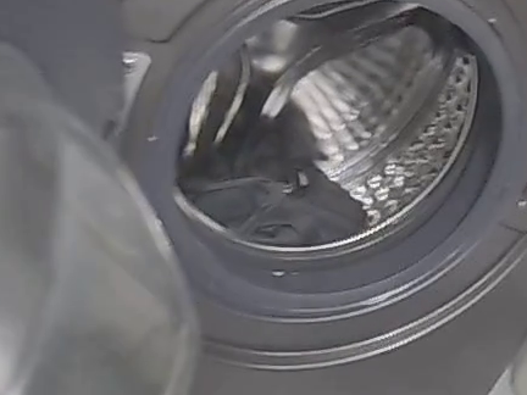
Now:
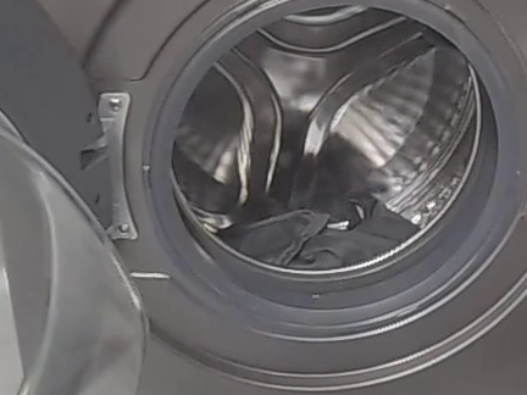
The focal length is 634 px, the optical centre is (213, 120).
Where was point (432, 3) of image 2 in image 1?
[477, 11]
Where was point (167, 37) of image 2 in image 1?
[204, 0]
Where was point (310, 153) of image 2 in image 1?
[267, 115]
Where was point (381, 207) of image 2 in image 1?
[323, 177]
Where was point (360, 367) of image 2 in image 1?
[317, 348]
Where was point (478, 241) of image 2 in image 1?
[455, 241]
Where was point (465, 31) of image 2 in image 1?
[499, 43]
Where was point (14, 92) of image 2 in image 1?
[67, 62]
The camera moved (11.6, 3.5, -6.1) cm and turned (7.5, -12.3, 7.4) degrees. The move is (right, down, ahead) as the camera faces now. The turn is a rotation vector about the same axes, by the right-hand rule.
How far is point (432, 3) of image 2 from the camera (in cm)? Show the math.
Same point in image 1: (477, 11)
Lens distortion: too large to triangulate
Depth by eye: about 47.9 cm
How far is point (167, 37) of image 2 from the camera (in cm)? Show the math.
Same point in image 1: (204, 0)
Lens distortion: small
Without the rotation = (204, 0) rotated by (-7.5, 12.3, -7.4) degrees = (330, 76)
Parallax in x = 330 - 167 = 163 px
Pixels from centre = 330 - 213 = 117 px
Depth = (focal length * move right - pixels from centre * move ahead) / parallax = (634 * 11.6 - 117 * (-6.1)) / 163 = (7354.4 - (-713.7)) / 163 = 8068.1 / 163 = 49.5 cm
